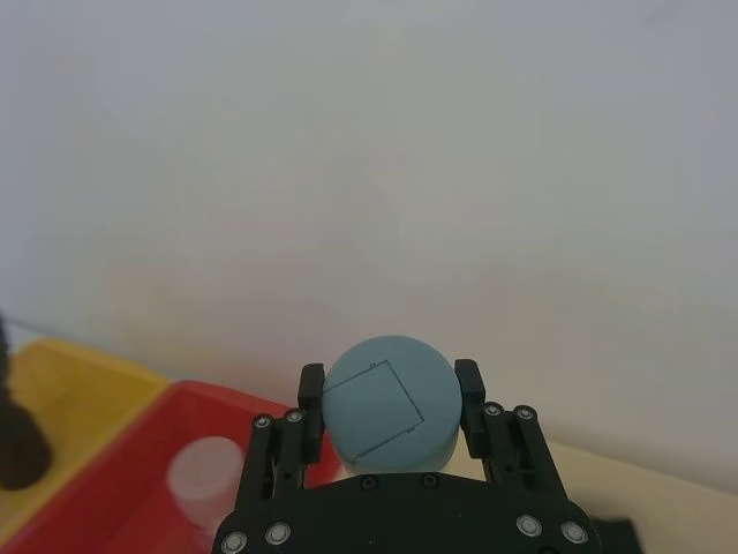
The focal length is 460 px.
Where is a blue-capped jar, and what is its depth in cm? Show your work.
Location: (386, 404)
Opposite edges: (323, 406), (461, 402)
Span in pixels = √((461 − 323)² + (406 − 402)²) = 138 px
True span ≈ 4.6 cm
Distance = focal length × true span ÷ span in pixels = 460 × 4.6 ÷ 138 = 15.3 cm
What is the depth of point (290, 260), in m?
0.41
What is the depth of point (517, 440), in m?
0.14
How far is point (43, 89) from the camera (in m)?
0.45
